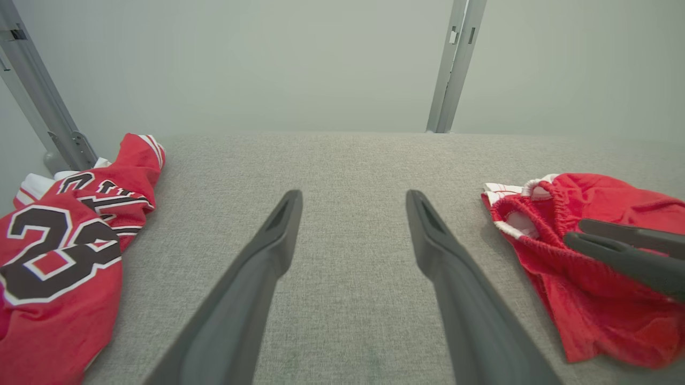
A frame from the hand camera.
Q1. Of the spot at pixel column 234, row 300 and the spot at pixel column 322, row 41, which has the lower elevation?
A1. spot at pixel column 322, row 41

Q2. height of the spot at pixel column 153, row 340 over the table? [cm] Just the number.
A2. 0.0

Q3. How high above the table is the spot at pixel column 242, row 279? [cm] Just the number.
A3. 11.9

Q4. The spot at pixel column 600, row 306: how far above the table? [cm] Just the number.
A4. 1.6

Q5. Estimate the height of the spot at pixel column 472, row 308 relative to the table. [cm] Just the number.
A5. 11.8

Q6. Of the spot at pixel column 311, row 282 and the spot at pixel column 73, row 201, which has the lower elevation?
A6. spot at pixel column 311, row 282

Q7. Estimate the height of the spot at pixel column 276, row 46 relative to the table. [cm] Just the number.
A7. 6.1

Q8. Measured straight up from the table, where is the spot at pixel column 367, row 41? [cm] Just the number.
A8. 7.1

